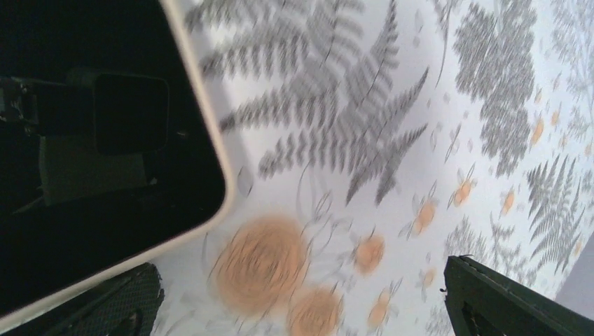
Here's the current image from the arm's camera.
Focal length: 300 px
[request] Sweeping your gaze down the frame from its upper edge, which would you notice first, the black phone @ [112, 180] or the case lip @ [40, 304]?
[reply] The black phone.
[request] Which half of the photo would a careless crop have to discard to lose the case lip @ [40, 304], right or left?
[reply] Left.
